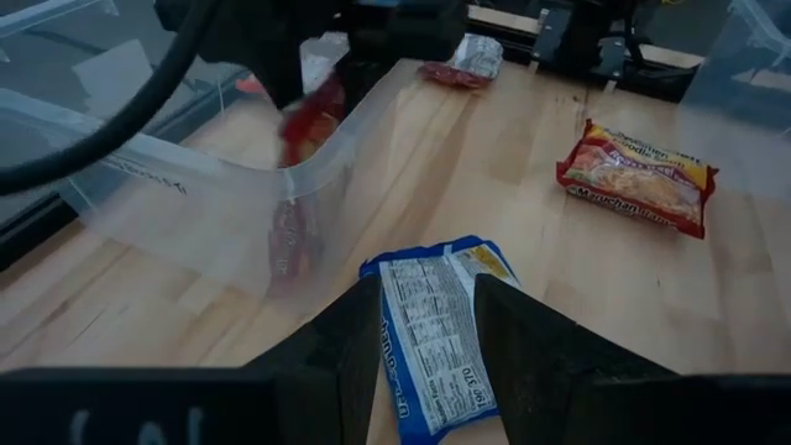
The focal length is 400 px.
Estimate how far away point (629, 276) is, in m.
0.34
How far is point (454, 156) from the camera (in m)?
0.43
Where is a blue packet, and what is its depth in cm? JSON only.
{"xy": [440, 388], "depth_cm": 24.3}
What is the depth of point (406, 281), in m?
0.29
